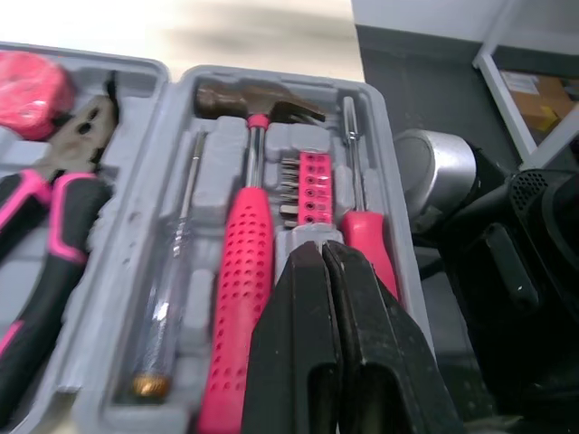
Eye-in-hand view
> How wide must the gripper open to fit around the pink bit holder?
0.6 inches
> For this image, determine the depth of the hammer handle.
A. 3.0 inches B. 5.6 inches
B
